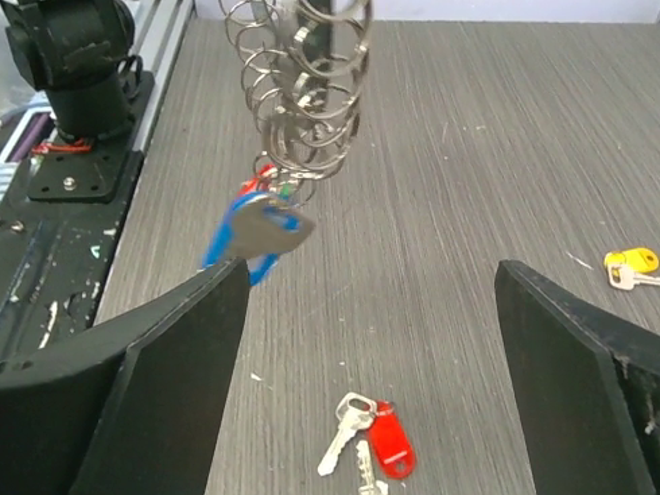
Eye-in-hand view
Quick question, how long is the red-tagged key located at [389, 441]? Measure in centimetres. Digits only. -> 4.0
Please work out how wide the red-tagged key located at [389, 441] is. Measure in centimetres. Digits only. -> 2.0
